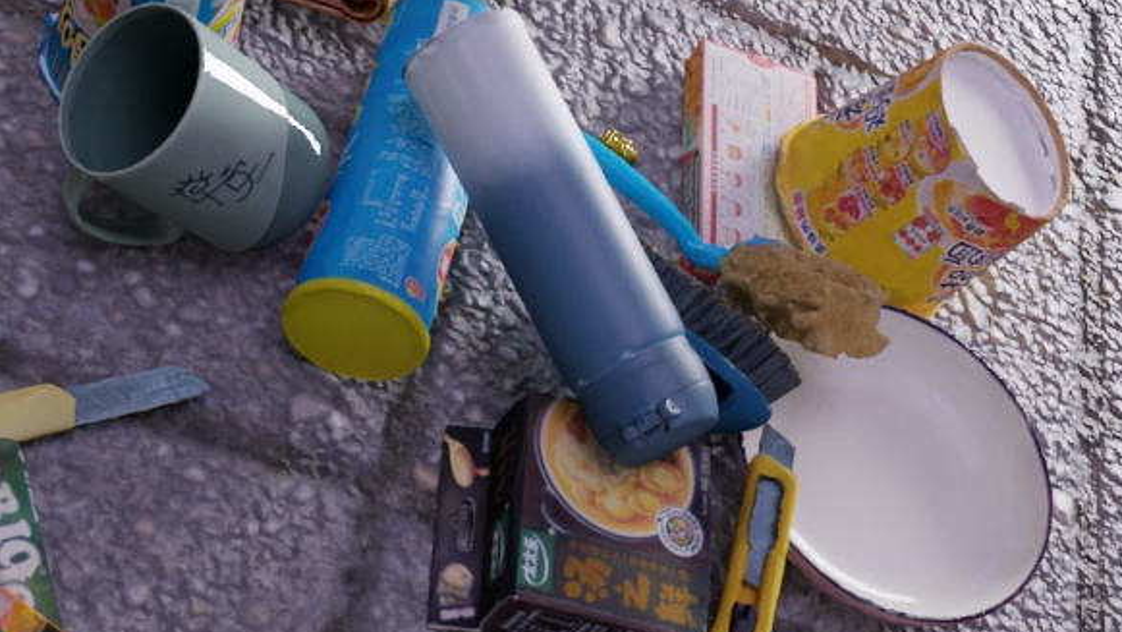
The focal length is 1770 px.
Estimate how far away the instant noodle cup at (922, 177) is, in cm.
98.5
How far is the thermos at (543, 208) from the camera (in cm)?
83.7
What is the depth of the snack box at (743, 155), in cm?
101.3
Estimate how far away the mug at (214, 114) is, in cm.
82.3
